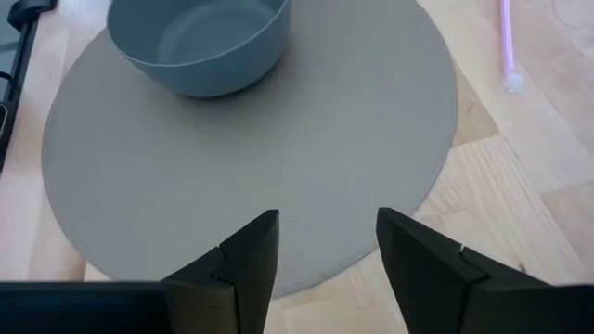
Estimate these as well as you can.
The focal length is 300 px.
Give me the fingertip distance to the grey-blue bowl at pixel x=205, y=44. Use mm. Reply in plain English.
The Euclidean distance from the gripper fingertips to the grey-blue bowl at pixel x=205, y=44 is 272 mm.
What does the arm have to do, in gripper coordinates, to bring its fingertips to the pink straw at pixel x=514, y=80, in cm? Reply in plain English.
Using the gripper's own axes, the move from the fingertips to the pink straw at pixel x=514, y=80 is 16.9 cm right, 3.8 cm up and 16.2 cm forward.
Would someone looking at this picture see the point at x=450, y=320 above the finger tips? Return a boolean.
False.
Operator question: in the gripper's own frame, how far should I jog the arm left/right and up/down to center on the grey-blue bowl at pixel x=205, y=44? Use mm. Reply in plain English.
The in-plane displacement from the gripper axis to the grey-blue bowl at pixel x=205, y=44 amounts to 108 mm left and 68 mm up.
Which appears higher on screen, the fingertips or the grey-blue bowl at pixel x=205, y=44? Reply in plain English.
The grey-blue bowl at pixel x=205, y=44 is higher in the picture.
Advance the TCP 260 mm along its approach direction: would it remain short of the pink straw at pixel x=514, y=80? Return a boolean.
False
